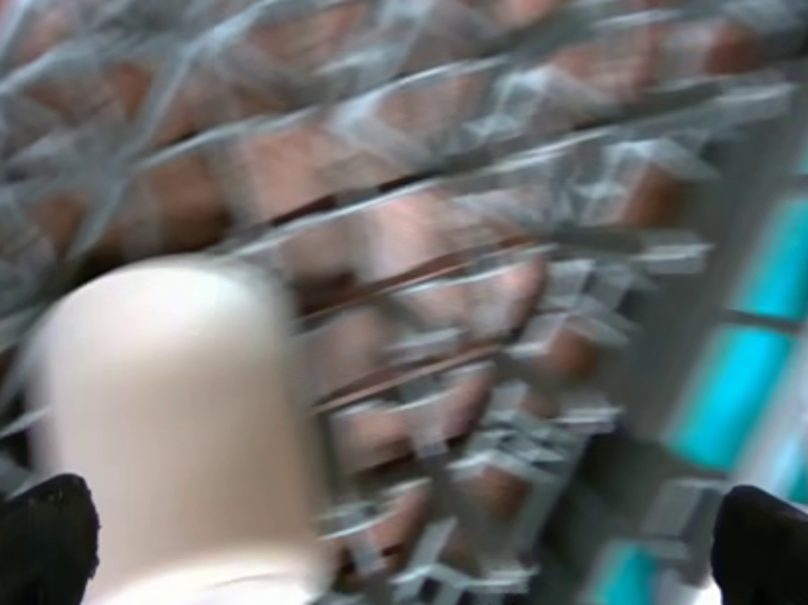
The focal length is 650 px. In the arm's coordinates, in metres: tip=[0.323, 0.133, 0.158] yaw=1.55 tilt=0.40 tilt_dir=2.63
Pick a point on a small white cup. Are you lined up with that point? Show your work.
Small white cup: at (175, 441)
Going straight down, the gripper lands at: (323, 326)
Gap right in the image ≈ -0.041 m
Gap up in the image ≈ -0.008 m
Image right, in the arm's axes = (cos(yaw), sin(yaw)) = (cos(1.55), sin(1.55)) = (0.021, 1.000)
Image up, in the arm's axes = (-sin(yaw), cos(yaw)) = (-1.000, 0.021)
Move = gap right * image right + gap up * image up = -0.041 * (0.021, 1.000) + (-0.008) * (-1.000, 0.021) = (0.007, -0.041) m
Target = tip + move = (0.323, 0.133) + (0.007, -0.041) = (0.330, 0.092) m
Distance to move = sqrt(0.007^2 + (-0.041)^2) = 0.042 m
Lined up (within 0.02 m)? 0.042 >= 0.02, so no
